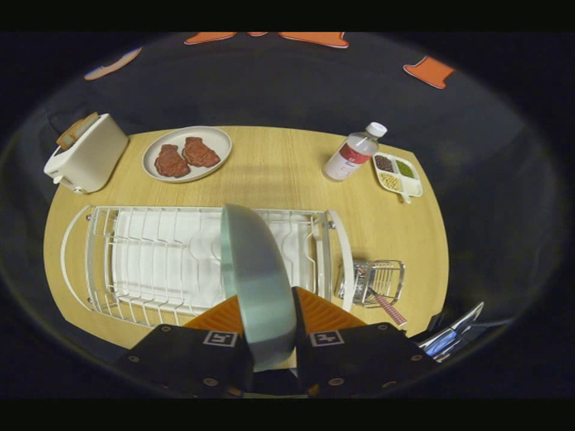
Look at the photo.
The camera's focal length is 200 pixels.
Input: What's the distance from my viewpoint to the spoon at 387,306?
Options: 25.7 centimetres | 49.7 centimetres
Output: 25.7 centimetres
Input: For this photo, is the wooden table at 276,167 or the white-capped bottle at 354,152 closer to the camera?
Options: the white-capped bottle | the wooden table
Output: the white-capped bottle
Input: Not the pixel distance, the real one: how far is the white-capped bottle at 354,152 from the spoon at 387,306?
Options: 90.9 centimetres | 29.8 centimetres | 52.1 centimetres
Output: 29.8 centimetres
